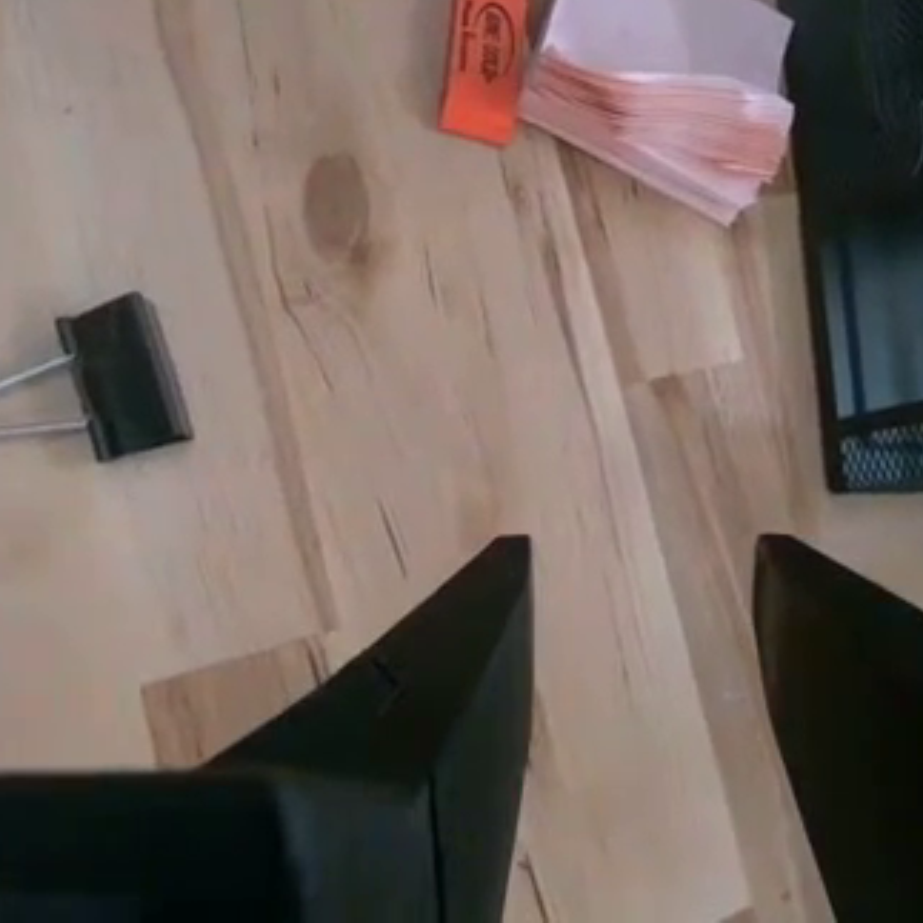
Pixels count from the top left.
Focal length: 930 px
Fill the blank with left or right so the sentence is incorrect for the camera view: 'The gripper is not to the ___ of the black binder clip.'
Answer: Right
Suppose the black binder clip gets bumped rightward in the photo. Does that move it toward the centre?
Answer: Yes
